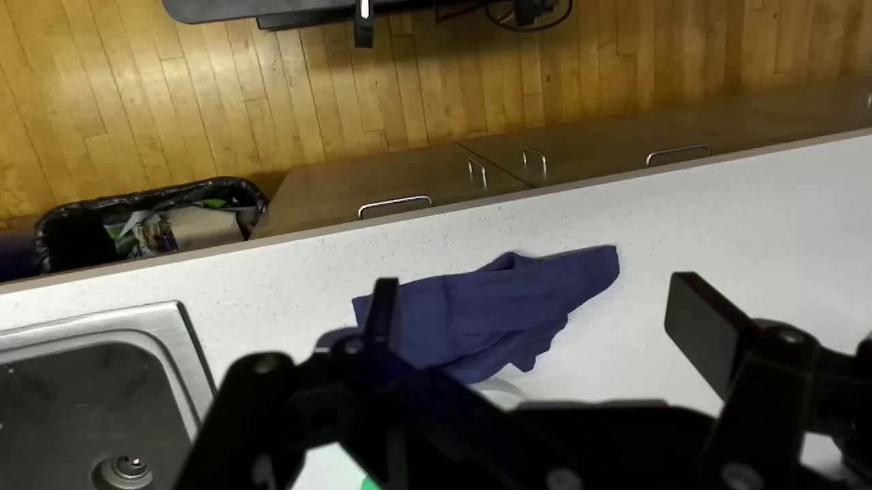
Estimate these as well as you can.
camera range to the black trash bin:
91.2 cm
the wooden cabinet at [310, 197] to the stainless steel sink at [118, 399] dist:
44.3 cm
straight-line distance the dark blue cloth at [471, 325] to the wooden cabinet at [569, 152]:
54.5 cm
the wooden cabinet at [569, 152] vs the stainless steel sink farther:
the wooden cabinet
